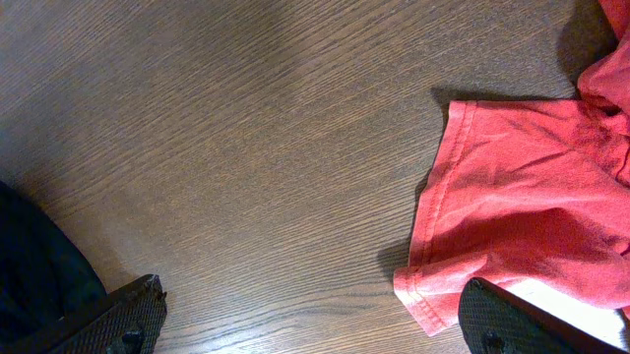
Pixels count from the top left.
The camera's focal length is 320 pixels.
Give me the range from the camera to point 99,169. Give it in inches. 10.9 inches
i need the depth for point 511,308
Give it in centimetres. 7.3 centimetres
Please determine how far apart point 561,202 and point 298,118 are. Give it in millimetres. 170 millimetres
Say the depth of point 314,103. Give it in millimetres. 222 millimetres
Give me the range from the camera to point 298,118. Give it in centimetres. 22.6 centimetres
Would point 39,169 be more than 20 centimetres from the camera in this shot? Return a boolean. True
